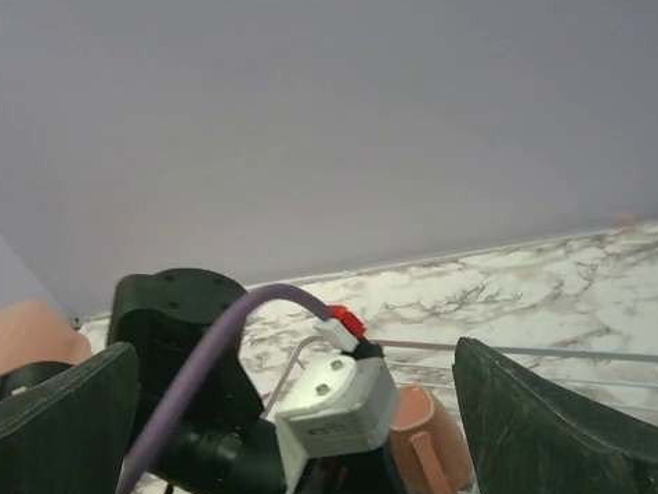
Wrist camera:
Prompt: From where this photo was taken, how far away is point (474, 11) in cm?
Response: It's about 66.3 cm away.

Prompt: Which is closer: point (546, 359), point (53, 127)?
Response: It looks like point (546, 359) is nearer.

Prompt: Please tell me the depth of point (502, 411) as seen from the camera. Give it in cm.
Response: 10.7 cm from the camera.

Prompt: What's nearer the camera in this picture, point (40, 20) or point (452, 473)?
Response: Point (452, 473) sits closer.

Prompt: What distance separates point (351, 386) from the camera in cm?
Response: It's roughly 23.4 cm from the lens.

